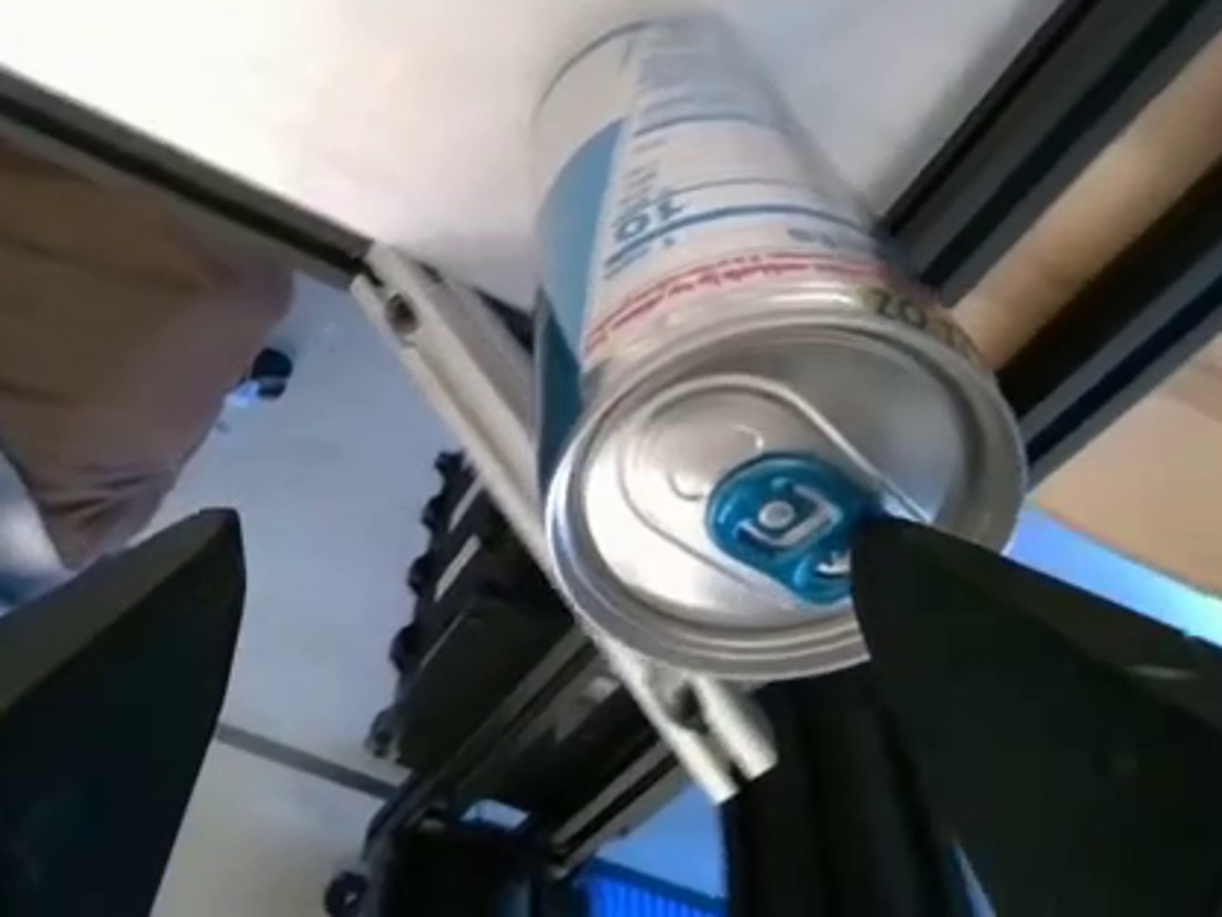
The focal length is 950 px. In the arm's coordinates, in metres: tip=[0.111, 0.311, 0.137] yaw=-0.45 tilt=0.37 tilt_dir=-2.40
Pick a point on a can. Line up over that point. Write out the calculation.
Can: pixel (769, 399)
Going straight down, the gripper lands at: (575, 496)
Error right in the picture ≈ 0.022 m
Error up in the picture ≈ 0.012 m
Picture right, in the arm's axes = (cos(yaw), sin(yaw)) = (cos(-0.45), sin(-0.45)) = (0.900, -0.435)
Picture up, in the arm's axes = (-sin(yaw), cos(yaw)) = (0.435, 0.900)
Move = error right × picture right + error up × picture up = 0.022 × (0.900, -0.435) + 0.012 × (0.435, 0.900) = (0.025, 0.001) m
Goal = tip + move = (0.111, 0.311) + (0.025, 0.001) = (0.136, 0.312) m
Length of the move = √(0.025² + 0.001²) = 0.025 m
Lined up already (within 0.02 m)? 0.025 ≥ 0.02, so no
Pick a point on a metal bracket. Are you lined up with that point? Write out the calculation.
Metal bracket: pixel (464, 358)
Going straight down, the gripper lands at: (575, 496)
Error right in the picture ≈ -0.029 m
Error up in the picture ≈ -0.058 m (as if seen from straight overhead; perspective puts the point's pixel above the landing spot)
Picture right, in the arm's axes = (cos(yaw), sin(yaw)) = (cos(-0.45), sin(-0.45)) = (0.900, -0.435)
Picture up, in the arm's axes = (-sin(yaw), cos(yaw)) = (0.435, 0.900)
Move = error right × picture right + error up × picture up = -0.029 × (0.900, -0.435) + (-0.058) × (0.435, 0.900) = (-0.051, -0.040) m
Goal = tip + move = (0.111, 0.311) + (-0.051, -0.040) = (0.060, 0.271) m
Length of the move = √((-0.051)² + (-0.040)²) = 0.065 m
Lined up (within 0.02 m)? 0.065 ≥ 0.02, so no
